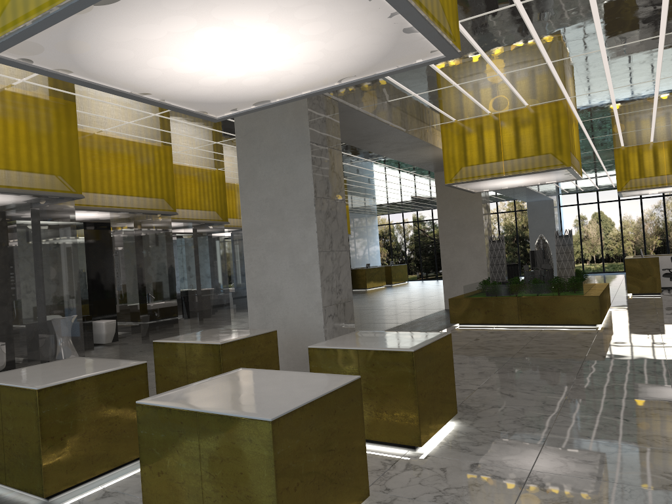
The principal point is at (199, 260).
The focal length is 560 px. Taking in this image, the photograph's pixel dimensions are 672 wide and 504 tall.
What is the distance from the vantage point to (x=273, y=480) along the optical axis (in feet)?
12.3

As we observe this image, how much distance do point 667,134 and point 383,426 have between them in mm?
21232

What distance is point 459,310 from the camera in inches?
644

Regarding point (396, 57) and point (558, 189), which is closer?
point (396, 57)

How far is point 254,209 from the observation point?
1094cm

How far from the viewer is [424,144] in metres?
16.1

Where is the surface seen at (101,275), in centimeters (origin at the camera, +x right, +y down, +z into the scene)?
(-319, 50, 1814)

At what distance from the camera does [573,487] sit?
16.6 ft

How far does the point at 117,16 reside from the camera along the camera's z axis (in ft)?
14.0

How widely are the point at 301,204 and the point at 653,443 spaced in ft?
19.8

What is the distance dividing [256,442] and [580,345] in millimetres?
11382

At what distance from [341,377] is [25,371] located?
3.60m

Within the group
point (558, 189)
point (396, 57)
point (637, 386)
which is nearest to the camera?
point (396, 57)

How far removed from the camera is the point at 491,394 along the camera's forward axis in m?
8.51

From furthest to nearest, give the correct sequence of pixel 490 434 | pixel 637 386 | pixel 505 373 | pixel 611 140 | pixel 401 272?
pixel 401 272, pixel 611 140, pixel 505 373, pixel 637 386, pixel 490 434

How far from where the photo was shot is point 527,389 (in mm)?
8643

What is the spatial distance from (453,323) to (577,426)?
10.2 metres

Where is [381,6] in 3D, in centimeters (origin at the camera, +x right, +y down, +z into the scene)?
(143, -199, 439)

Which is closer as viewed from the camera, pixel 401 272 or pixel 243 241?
pixel 243 241

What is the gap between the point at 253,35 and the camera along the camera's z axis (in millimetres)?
4788

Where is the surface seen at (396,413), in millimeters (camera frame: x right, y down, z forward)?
(2186, 1707, 6239)

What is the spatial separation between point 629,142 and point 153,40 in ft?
77.0

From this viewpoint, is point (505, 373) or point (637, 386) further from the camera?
point (505, 373)
